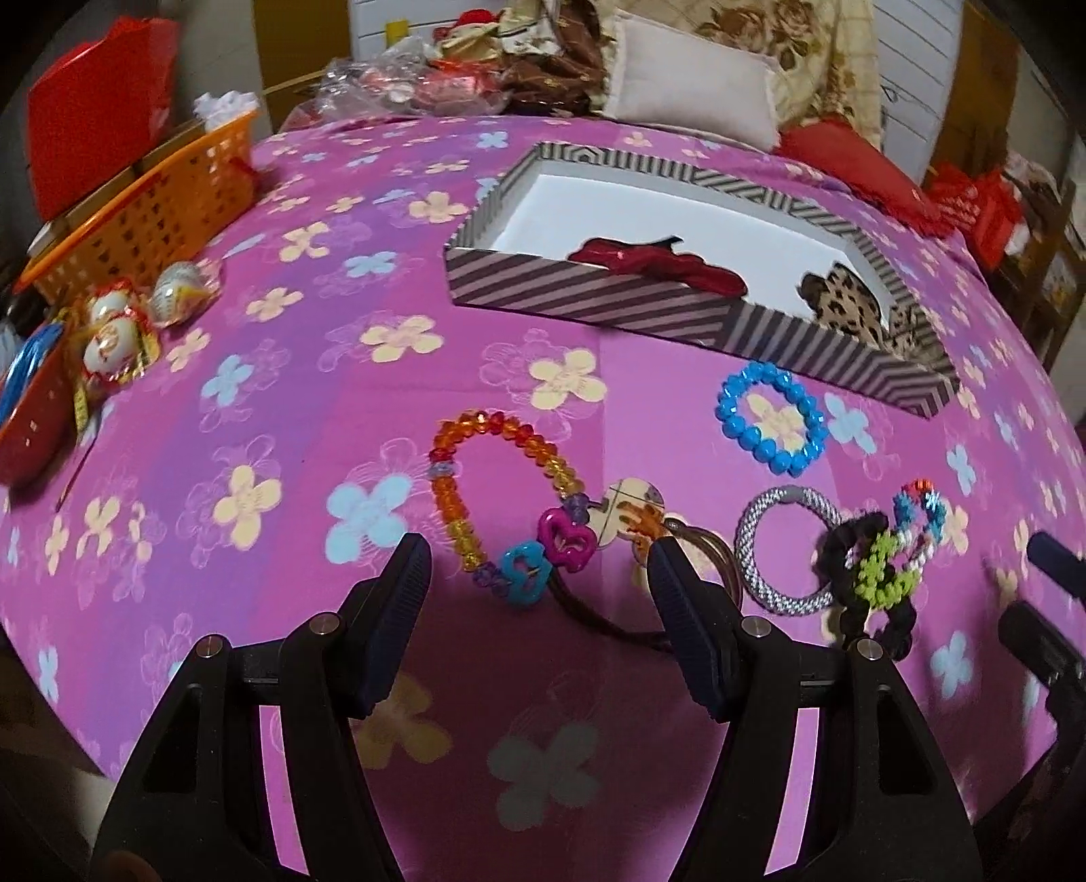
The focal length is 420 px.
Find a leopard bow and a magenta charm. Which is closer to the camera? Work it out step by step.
Leopard bow: at (849, 306), depth ~ 18.1 cm
Magenta charm: at (565, 540), depth ~ 14.1 cm
Comparison: 14.1 < 18.1
Closer: magenta charm
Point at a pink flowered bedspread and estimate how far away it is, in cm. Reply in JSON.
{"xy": [204, 421], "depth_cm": 17.6}
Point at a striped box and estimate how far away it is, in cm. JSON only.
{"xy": [598, 299], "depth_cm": 19.8}
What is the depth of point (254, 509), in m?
0.150
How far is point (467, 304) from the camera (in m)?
0.224
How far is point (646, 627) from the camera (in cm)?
13.1
